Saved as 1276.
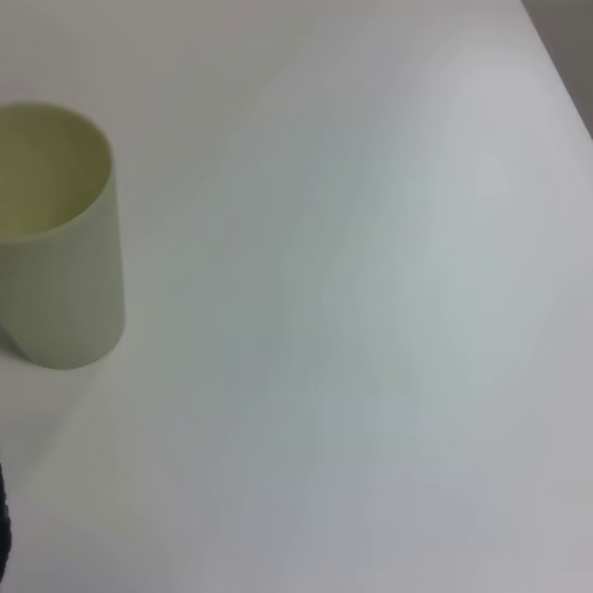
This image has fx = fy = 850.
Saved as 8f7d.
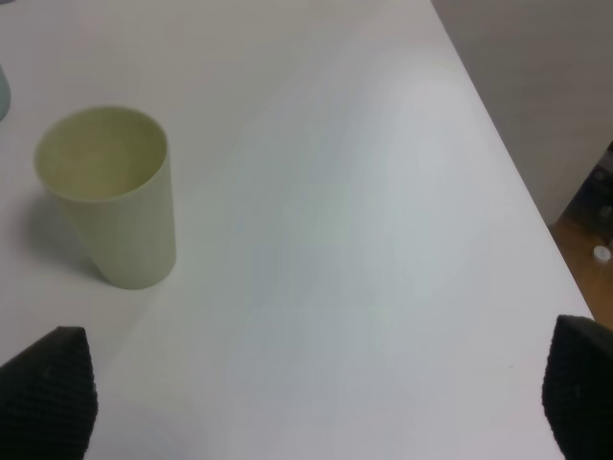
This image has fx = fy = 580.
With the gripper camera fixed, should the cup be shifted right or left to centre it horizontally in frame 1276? right
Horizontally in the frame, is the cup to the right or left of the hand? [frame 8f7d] left
